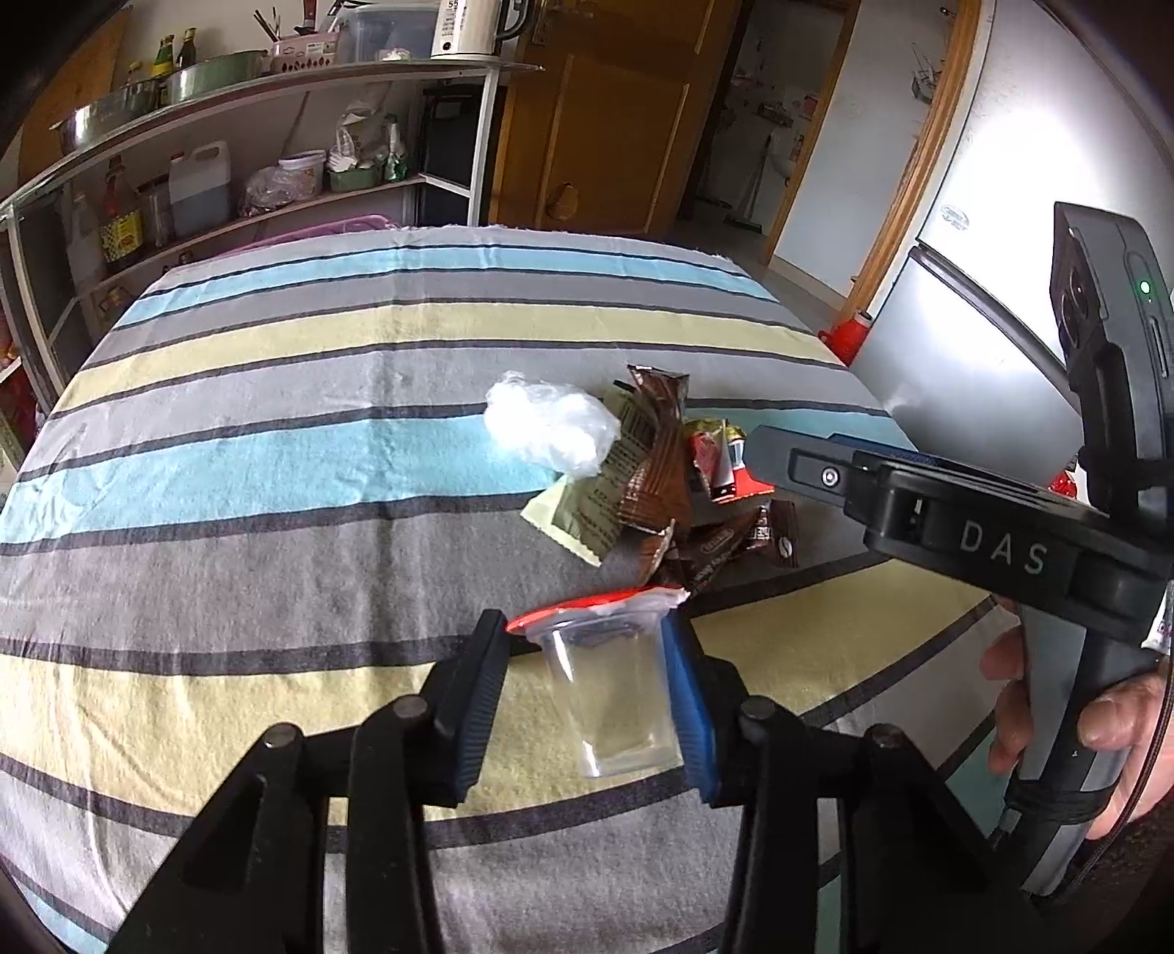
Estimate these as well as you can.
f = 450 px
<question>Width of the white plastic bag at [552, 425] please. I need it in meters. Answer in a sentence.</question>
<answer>The physical width of the white plastic bag at [552, 425] comes out to 0.027 m.</answer>
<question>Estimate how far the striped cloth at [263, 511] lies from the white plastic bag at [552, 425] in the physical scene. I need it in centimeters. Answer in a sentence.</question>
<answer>The 3D distance between the white plastic bag at [552, 425] and the striped cloth at [263, 511] comes to 10.7 cm.</answer>
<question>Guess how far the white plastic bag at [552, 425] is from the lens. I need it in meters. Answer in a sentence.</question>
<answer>The range from the camera to the white plastic bag at [552, 425] is 0.135 m.</answer>
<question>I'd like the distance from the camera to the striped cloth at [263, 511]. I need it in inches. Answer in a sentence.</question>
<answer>The estimated depth of the striped cloth at [263, 511] from the camera is 5.2 in.</answer>
